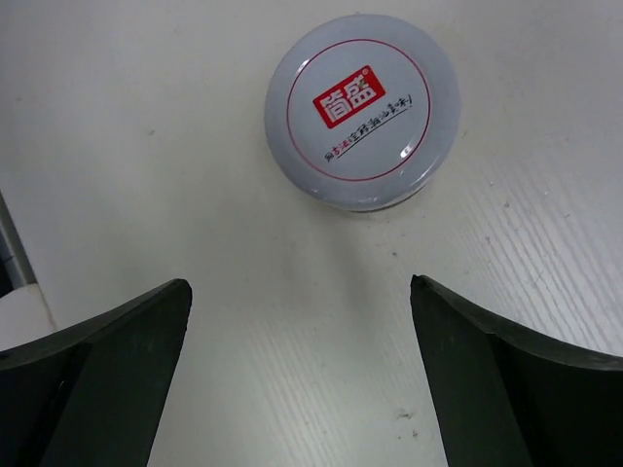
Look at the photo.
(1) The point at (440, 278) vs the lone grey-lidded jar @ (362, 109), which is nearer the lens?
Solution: The lone grey-lidded jar @ (362, 109)
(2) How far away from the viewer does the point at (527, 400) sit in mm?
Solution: About 69 millimeters
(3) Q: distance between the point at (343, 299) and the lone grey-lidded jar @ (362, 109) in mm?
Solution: About 121 millimeters
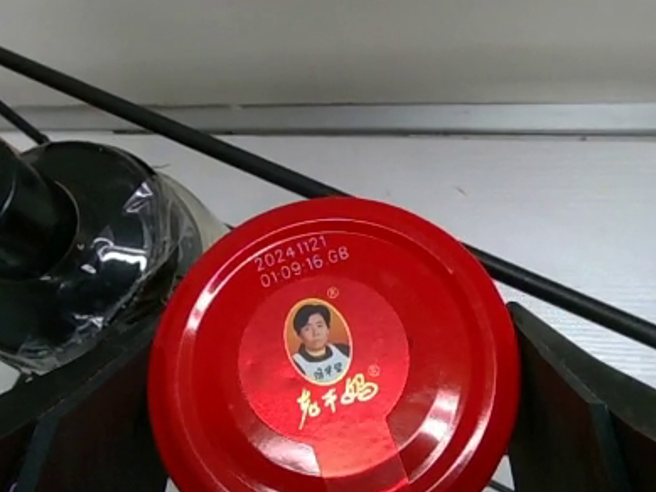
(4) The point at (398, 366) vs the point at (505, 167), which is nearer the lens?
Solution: The point at (398, 366)
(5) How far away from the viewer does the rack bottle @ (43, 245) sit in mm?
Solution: About 143 millimeters
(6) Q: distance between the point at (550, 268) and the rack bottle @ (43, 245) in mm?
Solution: About 315 millimeters
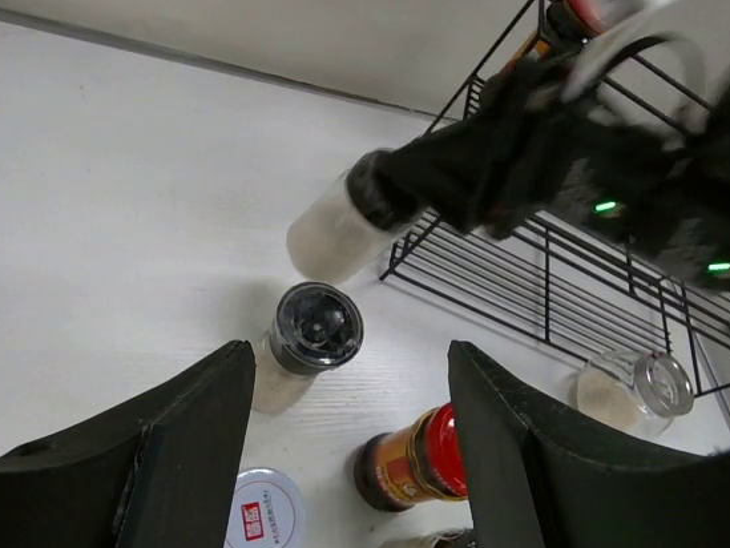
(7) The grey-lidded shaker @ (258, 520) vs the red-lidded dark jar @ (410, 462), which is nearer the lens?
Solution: The grey-lidded shaker
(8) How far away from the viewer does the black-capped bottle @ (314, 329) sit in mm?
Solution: About 334 millimeters
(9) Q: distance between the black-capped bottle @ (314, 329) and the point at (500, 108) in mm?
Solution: About 171 millimeters
